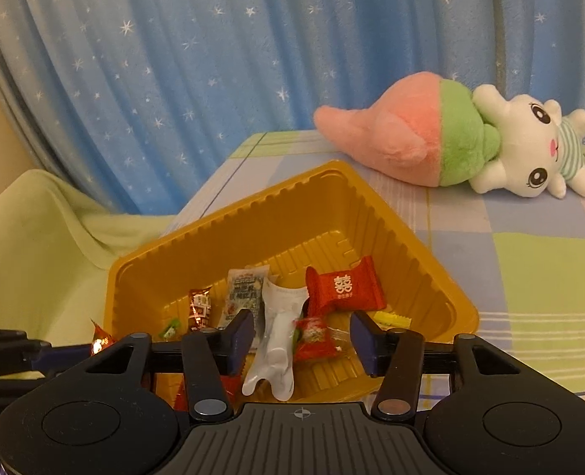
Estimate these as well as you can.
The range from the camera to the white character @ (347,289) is 25.0 centimeters.
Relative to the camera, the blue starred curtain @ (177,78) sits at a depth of 61.8 centimeters.
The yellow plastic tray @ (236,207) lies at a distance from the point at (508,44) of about 49.0 centimeters.
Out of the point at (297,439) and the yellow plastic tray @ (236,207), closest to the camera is the point at (297,439).
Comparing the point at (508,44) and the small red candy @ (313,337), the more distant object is the point at (508,44).
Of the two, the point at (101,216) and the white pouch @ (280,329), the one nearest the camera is the white pouch @ (280,329).
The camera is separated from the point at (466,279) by 25.7 centimeters.
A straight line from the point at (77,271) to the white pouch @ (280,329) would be 107.4 centimeters long.
